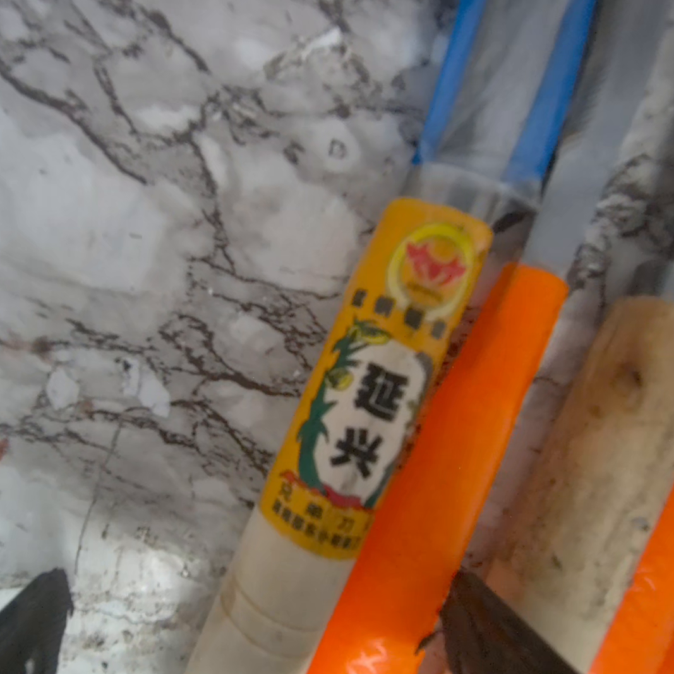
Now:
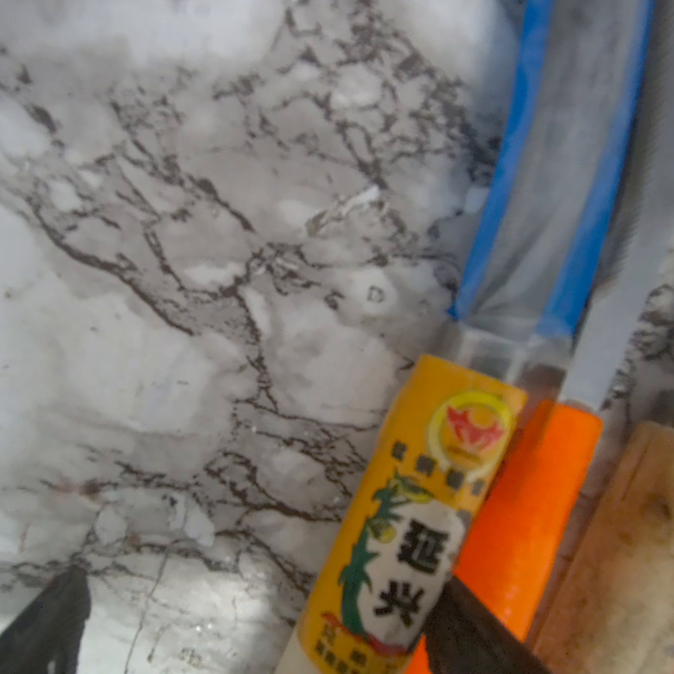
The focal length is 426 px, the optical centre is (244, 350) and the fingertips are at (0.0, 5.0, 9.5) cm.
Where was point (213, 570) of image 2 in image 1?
[169, 443]
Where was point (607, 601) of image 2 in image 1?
[574, 477]
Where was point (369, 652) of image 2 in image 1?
[325, 504]
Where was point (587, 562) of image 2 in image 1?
[555, 445]
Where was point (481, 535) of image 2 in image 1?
[443, 404]
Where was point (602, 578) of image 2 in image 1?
[570, 455]
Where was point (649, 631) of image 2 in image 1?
[615, 503]
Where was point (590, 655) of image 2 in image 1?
[556, 534]
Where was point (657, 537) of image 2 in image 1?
[627, 406]
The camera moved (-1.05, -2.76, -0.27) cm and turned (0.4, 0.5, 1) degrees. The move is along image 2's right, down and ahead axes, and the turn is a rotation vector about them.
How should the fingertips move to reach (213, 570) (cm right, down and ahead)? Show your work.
Same point in image 1: (169, 443)
Lens distortion: small
Corrected for the turn = (169, 443) rotated by (-0.4, -0.5, -1) degrees = (167, 448)
Shift in y = 448 − 570 = -122 px
Pixels from centre = 448 − 350 = 98 px
Depth = (focal length × move down − pixels from centre × move ahead) / shift = (426 × (-2.76) − 98 × (-0.27)) / (-122) = (-1175.76 − (-26.46)) / (-122) = -1149.3 / (-122) = 9.4 cm
Right of the camera ≈ -0.7 cm
Down from the camera ≈ 4.6 cm
From the fingertips = (right, down, depth) − fingertips = (-0.7, 4.6, 9.4) − (0.0, 5.0, 9.5) = (-0.7, -0.4, -0.1) cm
If I closed now, would that point be between the fingertips? yes
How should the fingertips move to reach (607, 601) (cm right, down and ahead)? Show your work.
Same point in image 1: (574, 477)
Lens distortion: small
Corrected for the turn = (574, 477) rotated by (-0.4, -0.5, -1) degrees = (571, 474)
Shift in y = 474 − 601 = -127 px
Pixels from centre = 474 − 350 = 124 px
Depth = (focal length × move down − pixels from centre × move ahead) / shift = (426 × (-2.76) − 124 × (-0.27)) / (-127) = (-1175.76 − (-33.48)) / (-127) = -1142.28 / (-127) = 9.0 cm
Right of the camera ≈ 7.6 cm
Down from the camera ≈ 5.0 cm
From the fingertips = (right, down, depth) − fingertips = (7.6, 5.0, 9.0) − (0.0, 5.0, 9.5) = (7.6, 0.0, -0.5) cm
If I closed now, would that point be between the fingertips? no
